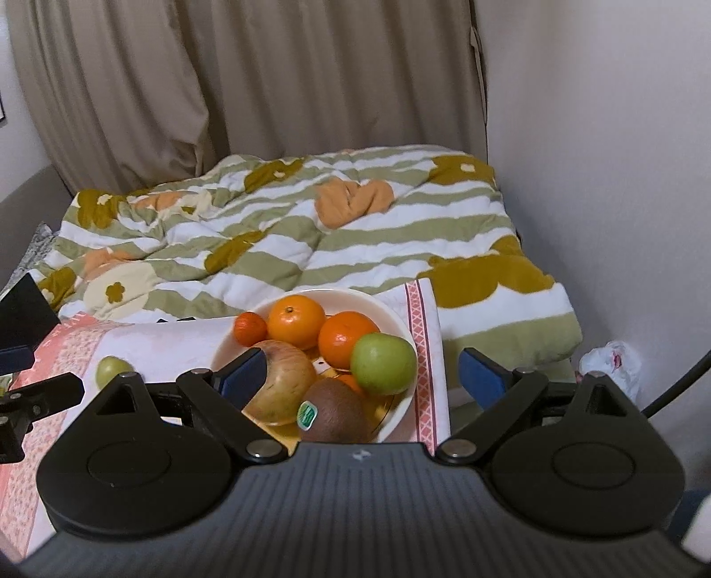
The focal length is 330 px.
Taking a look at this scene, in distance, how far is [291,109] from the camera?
1.249 m

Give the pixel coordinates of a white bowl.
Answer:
(402, 331)

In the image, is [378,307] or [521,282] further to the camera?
[521,282]

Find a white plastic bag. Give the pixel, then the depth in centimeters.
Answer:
(611, 363), 50.0 centimeters

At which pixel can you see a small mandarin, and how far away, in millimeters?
(250,328), 312 millimeters

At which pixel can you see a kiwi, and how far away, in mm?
(338,411), 210 mm

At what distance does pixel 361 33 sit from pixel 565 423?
1.346 m

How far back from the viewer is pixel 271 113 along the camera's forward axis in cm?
126.9

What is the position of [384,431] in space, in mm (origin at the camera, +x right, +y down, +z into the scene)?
(18, 116, 225)

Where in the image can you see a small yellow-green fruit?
[113, 369]

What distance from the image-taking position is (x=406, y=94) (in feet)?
3.959

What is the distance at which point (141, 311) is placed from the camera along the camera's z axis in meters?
0.700

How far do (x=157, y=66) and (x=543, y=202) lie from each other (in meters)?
1.467

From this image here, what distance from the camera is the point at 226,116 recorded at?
121.3 cm

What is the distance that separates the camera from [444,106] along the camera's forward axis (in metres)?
1.228

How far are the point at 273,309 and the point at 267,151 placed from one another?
1.237 meters

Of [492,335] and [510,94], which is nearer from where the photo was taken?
[492,335]

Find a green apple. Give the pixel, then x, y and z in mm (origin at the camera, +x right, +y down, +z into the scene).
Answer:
(383, 364), at (17, 66, 235)

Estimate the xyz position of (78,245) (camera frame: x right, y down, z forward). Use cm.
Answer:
(-107.0, -10.8, 92.2)

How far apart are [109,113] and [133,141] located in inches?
7.62

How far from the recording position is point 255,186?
1106 mm

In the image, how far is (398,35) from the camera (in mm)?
1037

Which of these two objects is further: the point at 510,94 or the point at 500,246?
the point at 510,94
